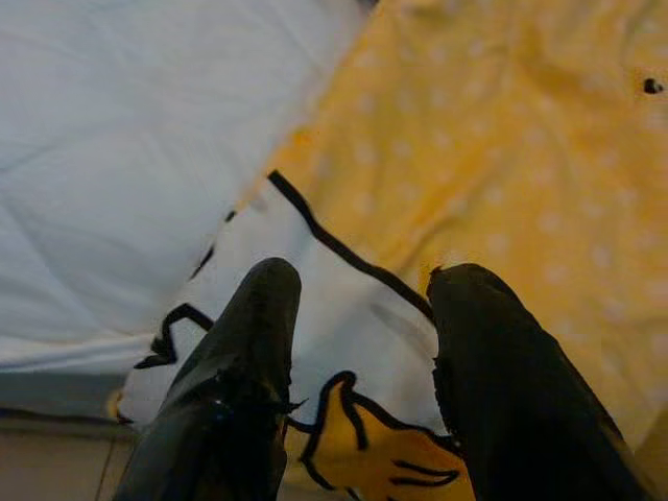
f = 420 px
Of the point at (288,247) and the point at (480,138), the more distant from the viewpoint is the point at (480,138).
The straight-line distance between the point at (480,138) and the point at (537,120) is four centimetres.
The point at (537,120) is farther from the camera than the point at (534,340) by seventeen centimetres.
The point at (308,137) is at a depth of twenty-one centimetres.
